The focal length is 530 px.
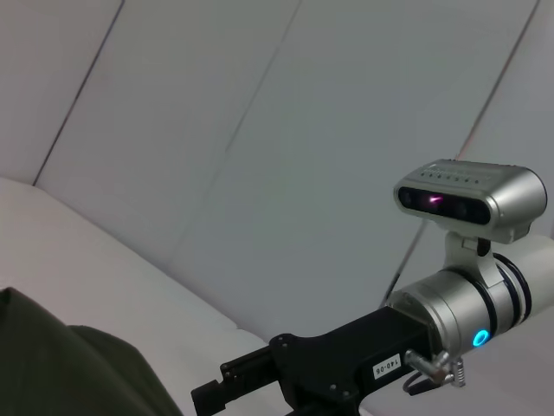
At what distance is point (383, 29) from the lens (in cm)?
91.1

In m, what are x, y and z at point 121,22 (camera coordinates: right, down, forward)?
(-0.319, -0.402, 1.133)

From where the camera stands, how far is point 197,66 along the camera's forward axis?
1.050 m

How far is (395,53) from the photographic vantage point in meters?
0.894

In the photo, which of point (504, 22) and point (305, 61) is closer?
point (504, 22)

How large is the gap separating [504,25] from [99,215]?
81.7cm

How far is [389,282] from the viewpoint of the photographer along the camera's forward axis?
82.6 centimetres

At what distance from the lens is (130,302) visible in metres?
0.729

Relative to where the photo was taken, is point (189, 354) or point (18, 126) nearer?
point (189, 354)

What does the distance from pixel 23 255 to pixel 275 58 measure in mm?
558

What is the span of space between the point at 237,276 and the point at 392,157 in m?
0.338

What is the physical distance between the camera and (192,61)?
105.5cm

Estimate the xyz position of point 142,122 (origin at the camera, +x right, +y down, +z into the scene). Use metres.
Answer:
(-0.263, -0.182, 1.080)

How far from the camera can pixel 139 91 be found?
1094 mm

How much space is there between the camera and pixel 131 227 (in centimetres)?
105.3

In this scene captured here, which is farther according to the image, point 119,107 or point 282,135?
point 119,107

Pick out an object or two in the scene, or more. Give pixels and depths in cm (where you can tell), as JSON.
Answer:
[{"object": "pale wall", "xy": [260, 129], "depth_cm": 97.4}, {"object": "shirt", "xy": [61, 373]}]

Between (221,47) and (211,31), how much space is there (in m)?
0.042
